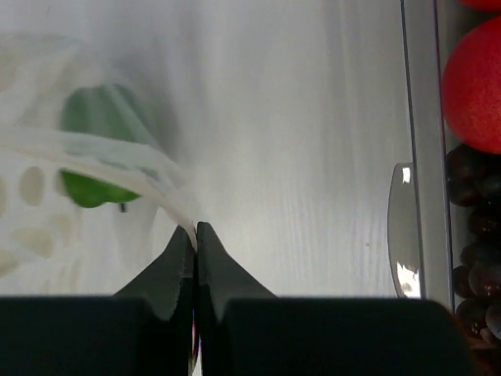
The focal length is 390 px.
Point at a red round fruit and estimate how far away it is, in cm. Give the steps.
Location: (475, 78)
Opposite edges: (475, 29), (475, 147)
Apparent size = 147 − 29 = 118 px
Real size ≈ 6.1 cm
Distance = focal length × real size ÷ apparent size = 390 × 6.1 ÷ 118 = 20.2 cm
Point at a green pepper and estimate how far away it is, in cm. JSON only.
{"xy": [90, 112], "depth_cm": 34.5}
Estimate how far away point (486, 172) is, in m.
0.214
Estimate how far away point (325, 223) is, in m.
0.302
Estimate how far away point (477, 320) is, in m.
0.191
